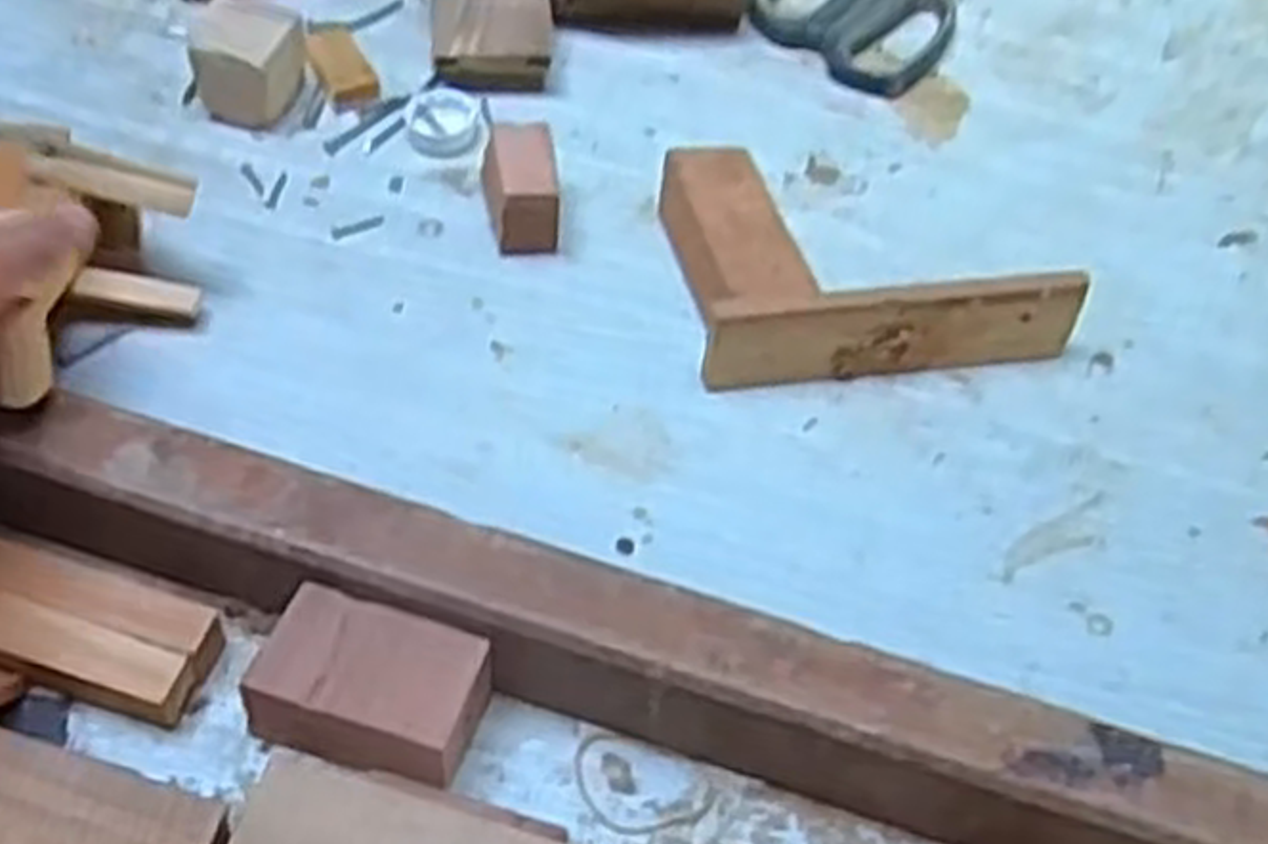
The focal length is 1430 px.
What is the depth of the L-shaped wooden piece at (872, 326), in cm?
56.8
